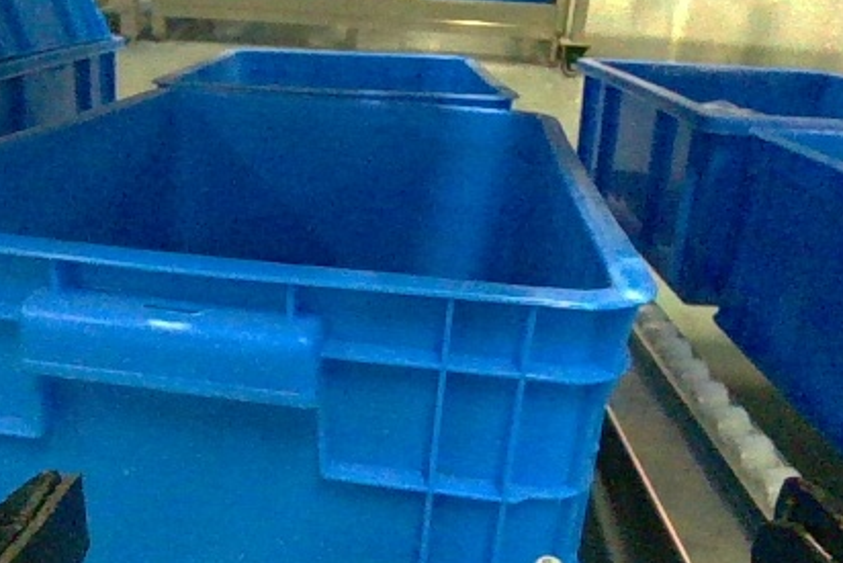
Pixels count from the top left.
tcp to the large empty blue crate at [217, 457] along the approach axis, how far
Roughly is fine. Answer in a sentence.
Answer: Projected onto the approach axis, the distance from the fingertips to the large empty blue crate at [217, 457] comes to 6 in.
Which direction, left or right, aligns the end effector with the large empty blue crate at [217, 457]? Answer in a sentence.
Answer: Measured against the claw, the large empty blue crate at [217, 457] lies left.
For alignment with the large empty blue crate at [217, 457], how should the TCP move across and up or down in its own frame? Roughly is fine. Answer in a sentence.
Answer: The alignment correction needed for the large empty blue crate at [217, 457] in the gripper's frame is 2 in to the left and 6 in down.
